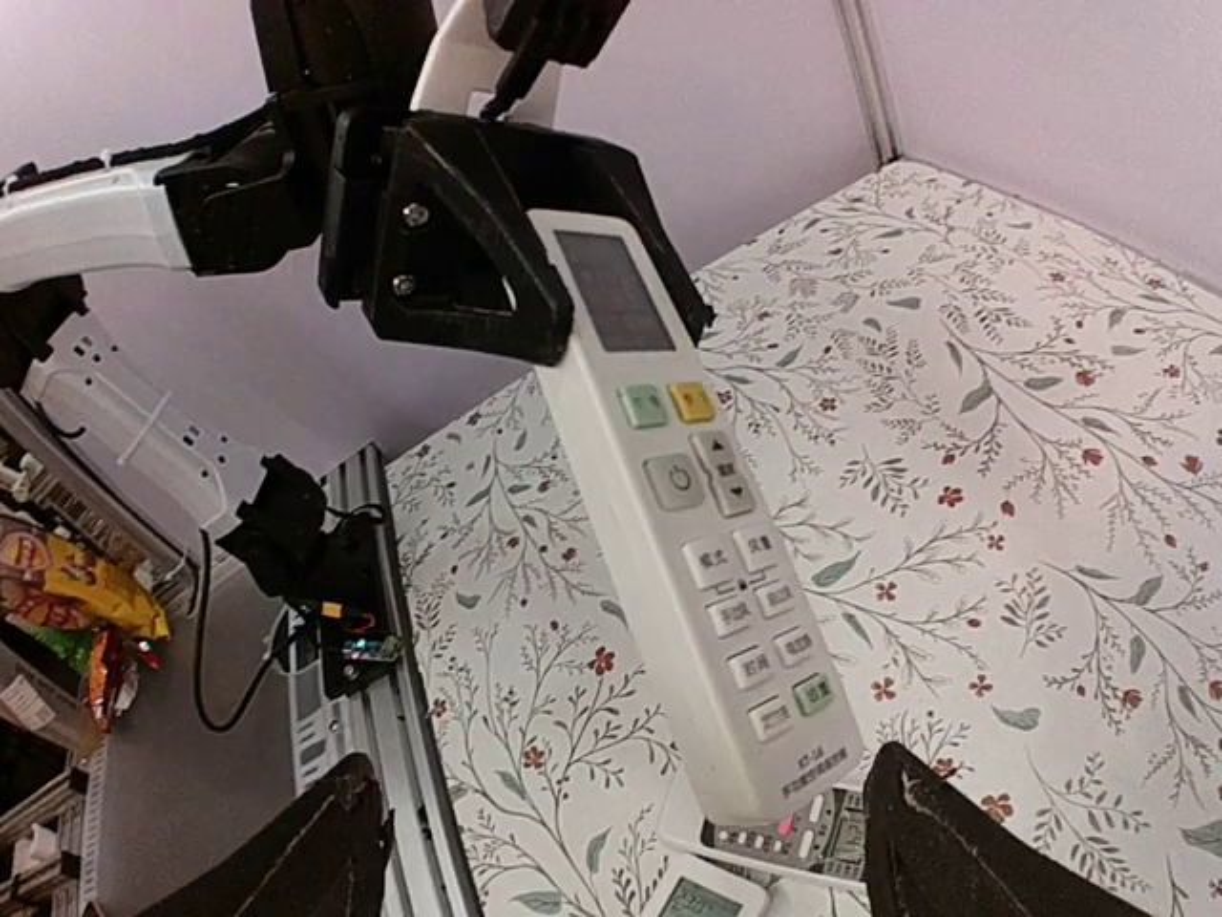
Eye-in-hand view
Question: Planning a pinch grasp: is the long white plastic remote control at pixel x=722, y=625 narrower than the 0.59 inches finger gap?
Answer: no

